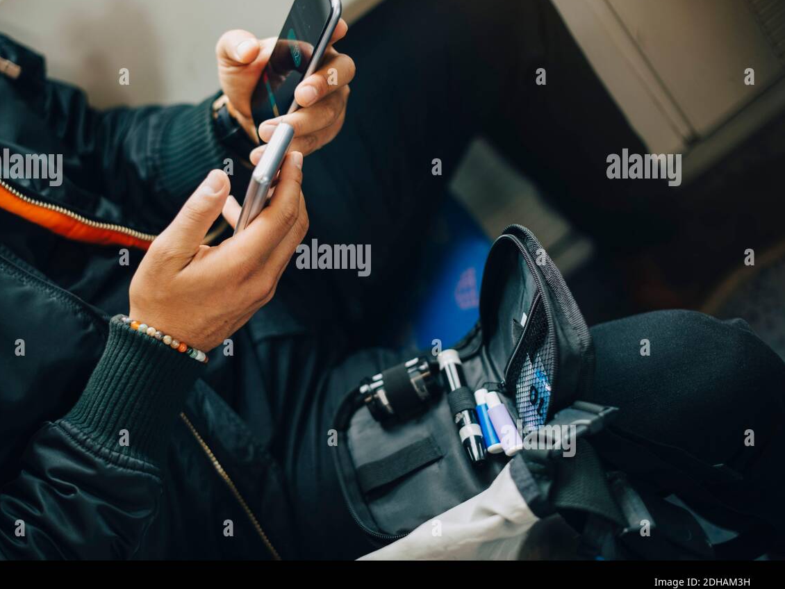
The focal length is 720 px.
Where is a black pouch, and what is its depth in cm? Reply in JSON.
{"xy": [492, 358], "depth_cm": 60.3}
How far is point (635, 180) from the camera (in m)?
0.801
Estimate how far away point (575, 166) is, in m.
0.795
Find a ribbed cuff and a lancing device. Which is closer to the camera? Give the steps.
Ribbed cuff: pixel (135, 394), depth: about 51.3 cm
Lancing device: pixel (462, 405), depth: about 56.5 cm
Depths: 51.3 < 56.5
Closer to the camera: ribbed cuff
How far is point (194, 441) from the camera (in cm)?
60.1
